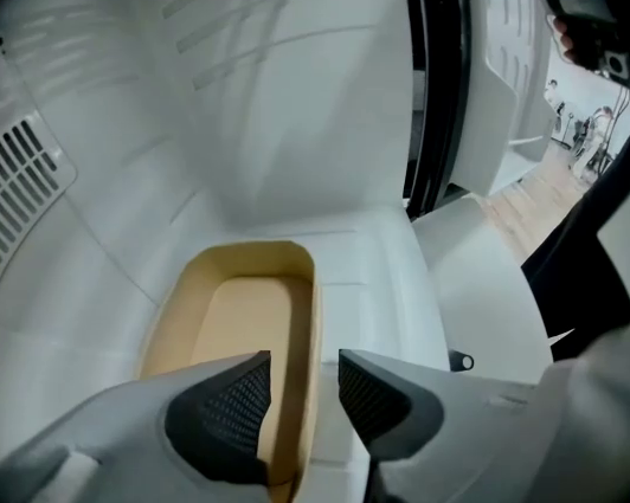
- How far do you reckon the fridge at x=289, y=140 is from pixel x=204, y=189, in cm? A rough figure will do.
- 10 cm.
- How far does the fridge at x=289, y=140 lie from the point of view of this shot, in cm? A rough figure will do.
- 16 cm.
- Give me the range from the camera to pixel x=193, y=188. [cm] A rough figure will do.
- 15 cm.
